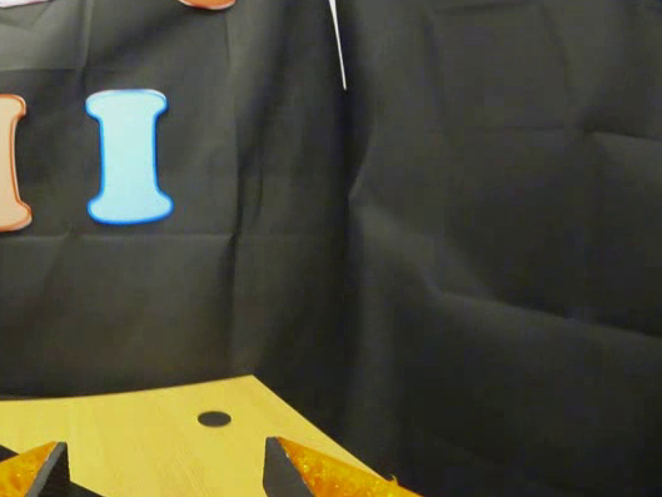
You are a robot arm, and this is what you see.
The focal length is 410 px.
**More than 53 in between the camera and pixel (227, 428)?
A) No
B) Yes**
A) No

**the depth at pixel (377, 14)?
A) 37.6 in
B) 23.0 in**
A) 37.6 in

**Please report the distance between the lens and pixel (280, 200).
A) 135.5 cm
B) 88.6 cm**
B) 88.6 cm

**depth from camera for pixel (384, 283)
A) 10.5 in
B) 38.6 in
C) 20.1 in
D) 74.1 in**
B) 38.6 in

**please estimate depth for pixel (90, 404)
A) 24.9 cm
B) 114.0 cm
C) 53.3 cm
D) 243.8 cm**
C) 53.3 cm

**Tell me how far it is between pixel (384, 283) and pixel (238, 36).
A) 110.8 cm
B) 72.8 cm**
B) 72.8 cm

